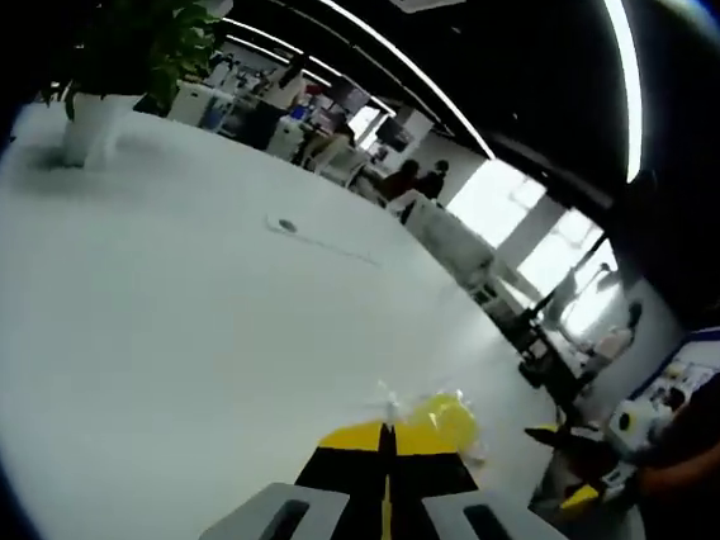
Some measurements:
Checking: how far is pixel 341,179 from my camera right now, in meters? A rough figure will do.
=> 2.83 meters.
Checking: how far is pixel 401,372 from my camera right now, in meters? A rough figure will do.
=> 0.34 meters.
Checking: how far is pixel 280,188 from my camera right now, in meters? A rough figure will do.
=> 0.66 meters.
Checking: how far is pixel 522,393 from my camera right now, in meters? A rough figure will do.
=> 0.50 meters.
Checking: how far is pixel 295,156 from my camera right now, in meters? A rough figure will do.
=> 3.07 meters.
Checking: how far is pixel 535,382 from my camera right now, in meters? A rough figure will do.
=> 0.58 meters.
